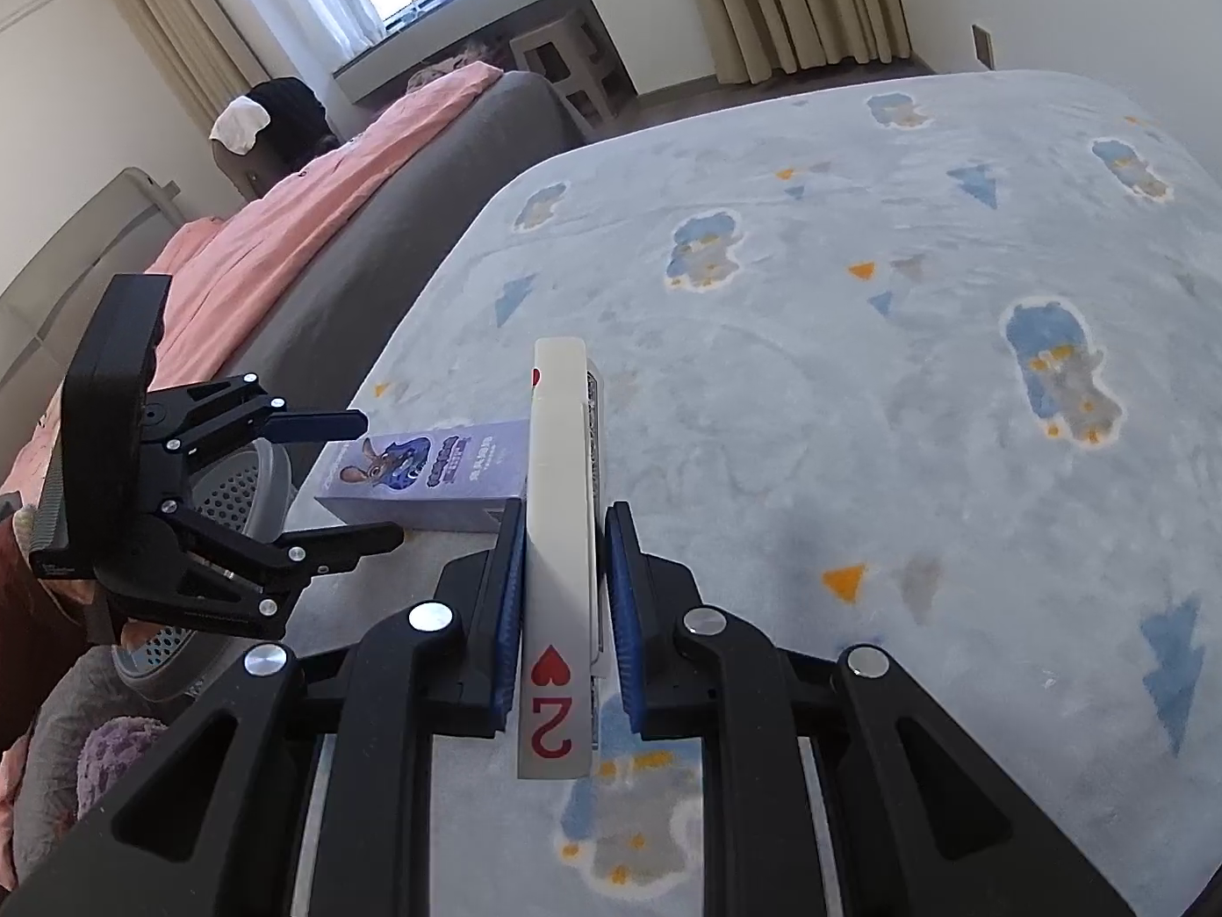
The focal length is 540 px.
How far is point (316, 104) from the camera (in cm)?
187.5
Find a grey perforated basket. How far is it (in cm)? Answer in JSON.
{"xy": [168, 660], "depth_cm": 25.9}
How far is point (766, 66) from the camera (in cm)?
151.6
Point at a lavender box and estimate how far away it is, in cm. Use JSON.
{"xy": [446, 477], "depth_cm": 25.1}
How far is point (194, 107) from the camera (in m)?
2.16
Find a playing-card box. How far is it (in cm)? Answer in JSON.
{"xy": [554, 723], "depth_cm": 8.4}
